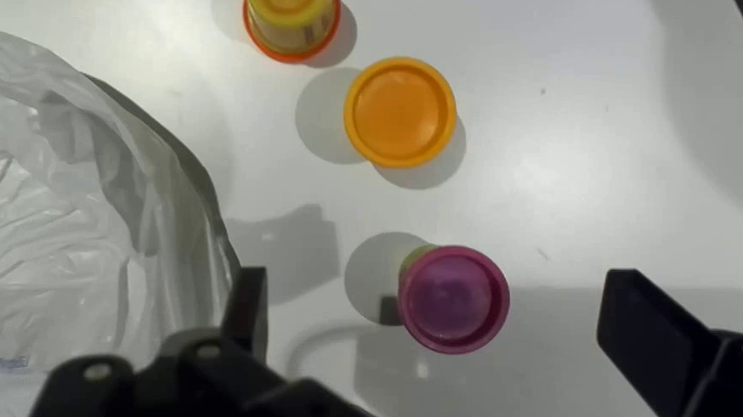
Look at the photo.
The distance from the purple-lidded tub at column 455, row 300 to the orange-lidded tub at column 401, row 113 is 8.8 centimetres.
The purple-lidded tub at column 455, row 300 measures 4.9 centimetres across.
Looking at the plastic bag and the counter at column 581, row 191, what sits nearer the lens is the plastic bag.
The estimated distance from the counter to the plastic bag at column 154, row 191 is 22.3 centimetres.
